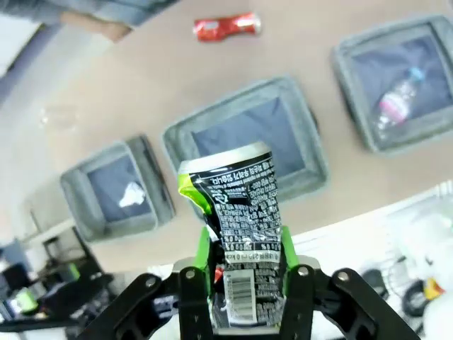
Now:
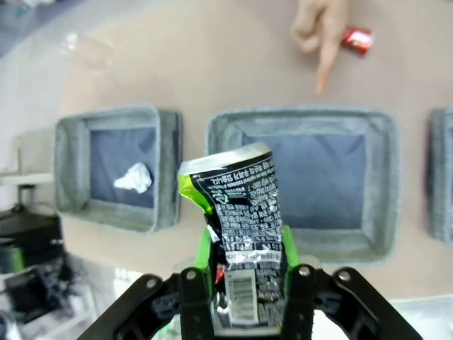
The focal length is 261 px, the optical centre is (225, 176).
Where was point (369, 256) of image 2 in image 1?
[315, 186]
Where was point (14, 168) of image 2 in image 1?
[34, 230]
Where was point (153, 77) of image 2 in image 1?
[115, 116]
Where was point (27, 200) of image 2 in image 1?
[56, 252]
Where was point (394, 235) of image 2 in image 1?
[325, 164]
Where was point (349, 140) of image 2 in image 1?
[269, 105]
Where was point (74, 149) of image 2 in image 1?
[80, 192]
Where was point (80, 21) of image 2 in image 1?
[36, 79]
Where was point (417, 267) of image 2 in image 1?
[371, 180]
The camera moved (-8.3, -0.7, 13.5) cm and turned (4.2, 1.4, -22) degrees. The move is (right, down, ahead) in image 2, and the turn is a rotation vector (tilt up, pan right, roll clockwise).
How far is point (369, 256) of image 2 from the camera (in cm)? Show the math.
Same point in image 1: (315, 186)
Lens distortion: too large to triangulate
Estimated depth ≈ 33.9 cm
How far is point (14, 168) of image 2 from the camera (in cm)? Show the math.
Same point in image 1: (34, 230)
Lens distortion: too large to triangulate
Estimated depth ≈ 206.2 cm
